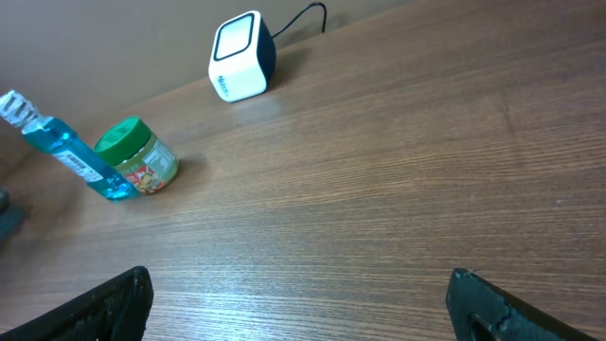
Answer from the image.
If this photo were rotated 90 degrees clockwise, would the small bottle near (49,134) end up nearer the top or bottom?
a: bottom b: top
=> b
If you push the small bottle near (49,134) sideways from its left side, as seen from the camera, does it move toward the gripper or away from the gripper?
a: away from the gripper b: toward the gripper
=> b
